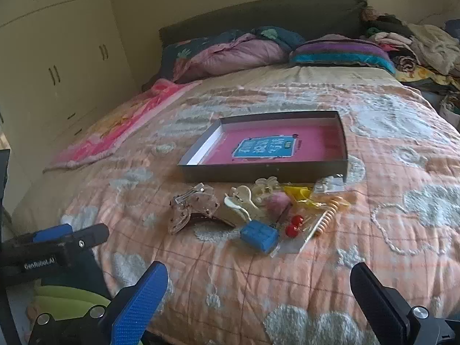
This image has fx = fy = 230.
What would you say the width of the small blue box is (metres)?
Close to 0.036 m.
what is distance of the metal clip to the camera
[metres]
0.307 m, roughly.
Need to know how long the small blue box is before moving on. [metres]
It's 0.050 m long.
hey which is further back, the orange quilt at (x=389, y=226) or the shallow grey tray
Farther: the shallow grey tray
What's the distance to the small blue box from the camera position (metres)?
Approximately 0.280 m.
